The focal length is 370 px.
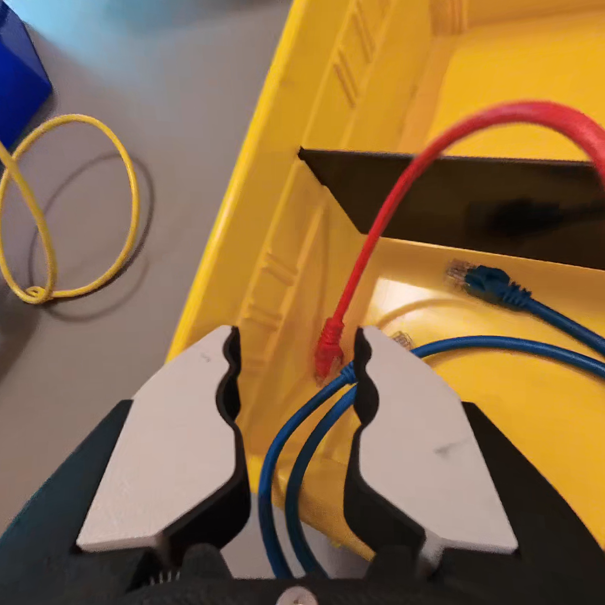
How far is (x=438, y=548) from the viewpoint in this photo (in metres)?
0.057

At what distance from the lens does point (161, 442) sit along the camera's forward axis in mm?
76

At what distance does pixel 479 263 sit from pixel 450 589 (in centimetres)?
16.9

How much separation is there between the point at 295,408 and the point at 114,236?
24.7cm

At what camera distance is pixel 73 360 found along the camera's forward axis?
1.055ft

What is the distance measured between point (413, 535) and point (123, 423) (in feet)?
0.216

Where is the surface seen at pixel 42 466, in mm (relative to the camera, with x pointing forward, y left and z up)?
(301, 227, -146)

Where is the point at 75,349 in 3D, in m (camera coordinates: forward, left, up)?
(0.324, 0.204, -0.045)

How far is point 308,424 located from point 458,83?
0.701 feet

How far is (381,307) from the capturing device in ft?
0.693

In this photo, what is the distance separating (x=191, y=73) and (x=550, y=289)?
33.7 cm

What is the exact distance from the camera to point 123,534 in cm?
5.7

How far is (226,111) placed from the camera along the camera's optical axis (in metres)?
0.319

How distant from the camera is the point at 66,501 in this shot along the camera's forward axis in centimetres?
6.3

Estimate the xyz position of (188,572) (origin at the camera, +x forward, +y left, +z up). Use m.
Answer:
(0.051, 0.018, -0.042)

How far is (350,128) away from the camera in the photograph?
0.195m

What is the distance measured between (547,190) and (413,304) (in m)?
0.084

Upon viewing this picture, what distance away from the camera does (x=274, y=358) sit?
0.590 feet
